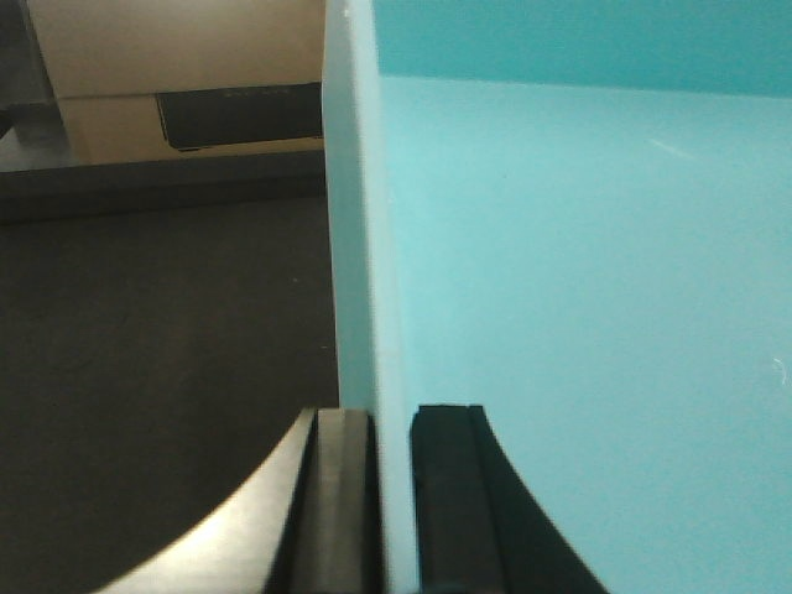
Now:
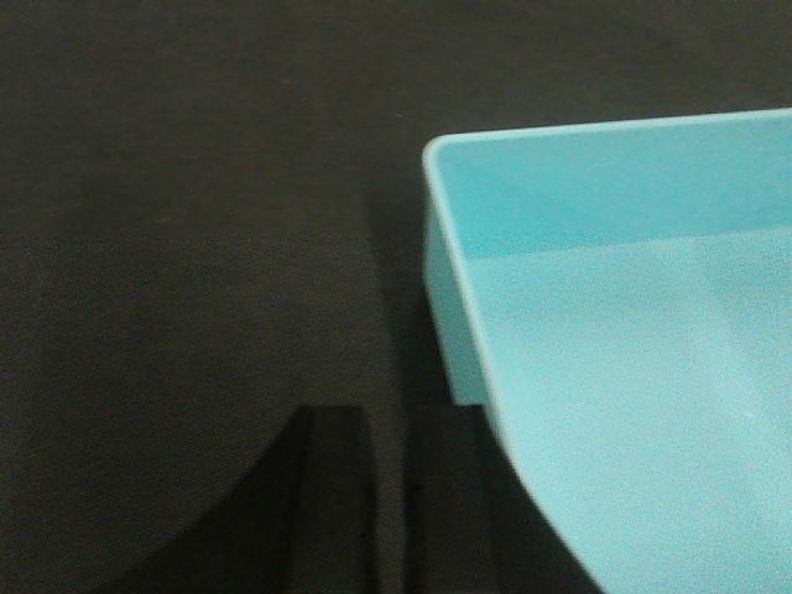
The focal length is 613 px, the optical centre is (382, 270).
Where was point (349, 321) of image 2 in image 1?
out of view
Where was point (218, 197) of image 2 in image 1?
out of view
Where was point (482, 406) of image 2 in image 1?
on the gripper
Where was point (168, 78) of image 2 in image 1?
[151, 500]
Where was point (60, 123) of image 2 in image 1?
[67, 554]
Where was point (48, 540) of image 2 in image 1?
out of view
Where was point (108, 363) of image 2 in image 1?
out of view
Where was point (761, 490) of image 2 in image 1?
out of view
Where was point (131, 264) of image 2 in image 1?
out of view
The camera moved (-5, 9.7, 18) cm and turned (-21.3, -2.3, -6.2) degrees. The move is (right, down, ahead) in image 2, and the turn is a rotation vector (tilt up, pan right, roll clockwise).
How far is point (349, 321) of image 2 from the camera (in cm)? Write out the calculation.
In image 1: out of view, so can't triangulate
Depth ≈ 34.0 cm
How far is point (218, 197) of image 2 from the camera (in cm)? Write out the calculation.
In image 1: out of view, so can't triangulate
Depth ≈ 37.3 cm
